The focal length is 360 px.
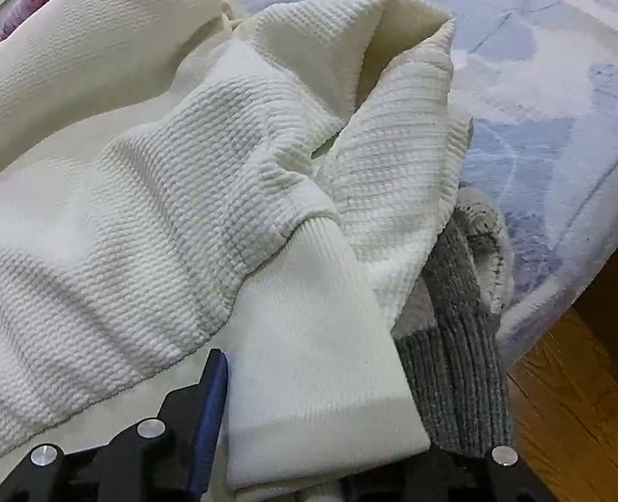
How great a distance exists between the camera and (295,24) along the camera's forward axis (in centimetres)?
12.9

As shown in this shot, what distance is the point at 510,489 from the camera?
0.05 meters

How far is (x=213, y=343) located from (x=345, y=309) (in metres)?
0.05

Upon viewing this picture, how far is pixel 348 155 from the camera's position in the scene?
11.3 cm

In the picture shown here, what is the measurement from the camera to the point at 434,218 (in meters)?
0.11

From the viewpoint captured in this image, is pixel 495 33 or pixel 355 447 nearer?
pixel 355 447

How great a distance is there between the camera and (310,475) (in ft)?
0.23

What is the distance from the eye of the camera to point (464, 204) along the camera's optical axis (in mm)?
152

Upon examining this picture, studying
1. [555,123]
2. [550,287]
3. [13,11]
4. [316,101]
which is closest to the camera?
[316,101]

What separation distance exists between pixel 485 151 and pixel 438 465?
0.24 meters

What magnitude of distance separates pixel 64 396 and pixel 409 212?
127mm

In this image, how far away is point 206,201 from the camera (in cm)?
11.7

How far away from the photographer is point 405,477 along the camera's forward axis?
0.201 feet

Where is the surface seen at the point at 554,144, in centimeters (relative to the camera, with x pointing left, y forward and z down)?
(-19.2, 22.7, -8.5)

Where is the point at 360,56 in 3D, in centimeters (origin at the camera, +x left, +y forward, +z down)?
(-2.2, 12.9, -7.7)

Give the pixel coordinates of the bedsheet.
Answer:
[564, 85]

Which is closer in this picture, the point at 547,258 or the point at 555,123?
the point at 547,258
